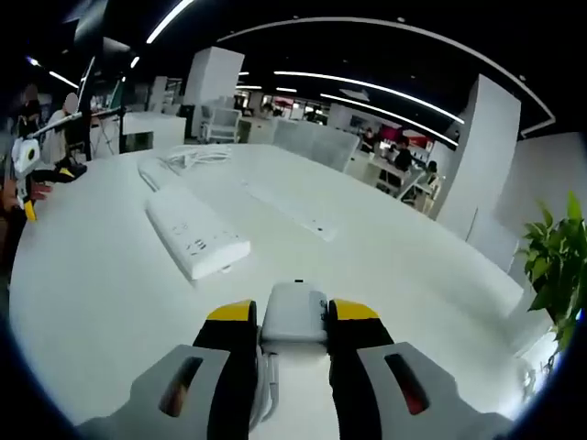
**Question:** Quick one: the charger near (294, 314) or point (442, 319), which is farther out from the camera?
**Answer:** point (442, 319)

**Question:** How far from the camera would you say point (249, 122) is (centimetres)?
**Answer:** 287.8

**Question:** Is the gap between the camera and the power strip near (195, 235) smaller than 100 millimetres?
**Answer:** nope

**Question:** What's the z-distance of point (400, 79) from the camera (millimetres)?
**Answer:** 2611

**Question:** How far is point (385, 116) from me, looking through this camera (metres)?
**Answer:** 3.791

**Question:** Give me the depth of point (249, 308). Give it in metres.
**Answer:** 0.092

